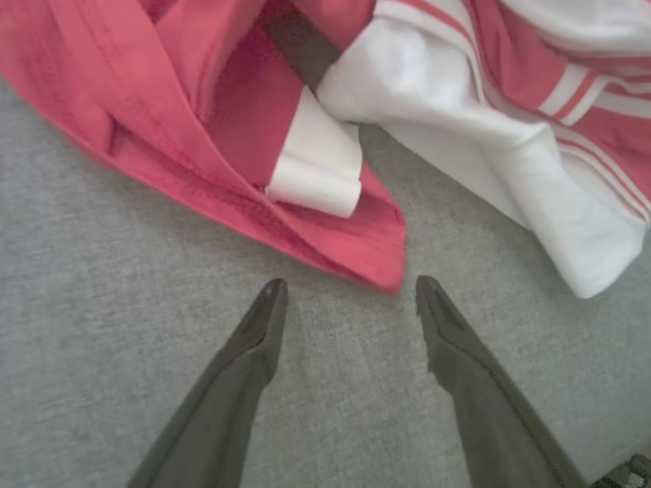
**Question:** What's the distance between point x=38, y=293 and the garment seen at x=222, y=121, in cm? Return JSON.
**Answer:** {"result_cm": 7.1}

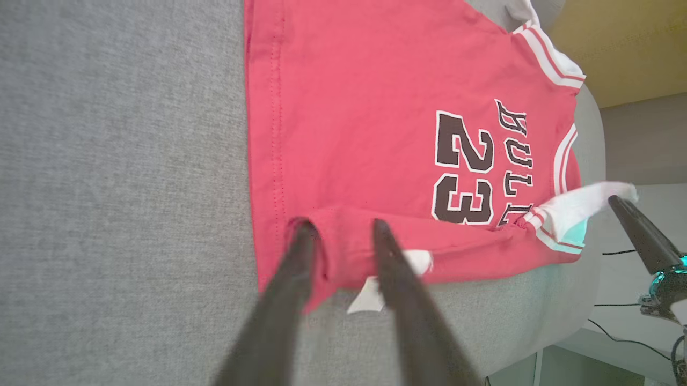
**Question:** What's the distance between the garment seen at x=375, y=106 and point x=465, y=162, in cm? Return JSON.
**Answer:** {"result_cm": 10.1}

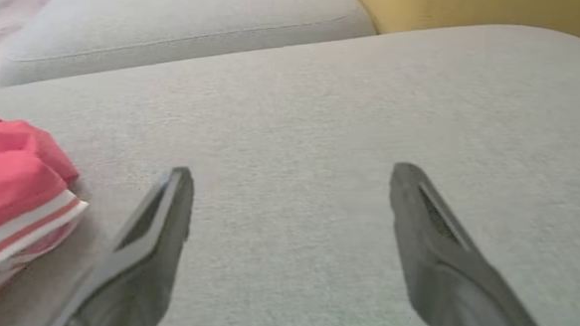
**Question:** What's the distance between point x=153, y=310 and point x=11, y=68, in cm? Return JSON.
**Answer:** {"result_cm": 69.8}

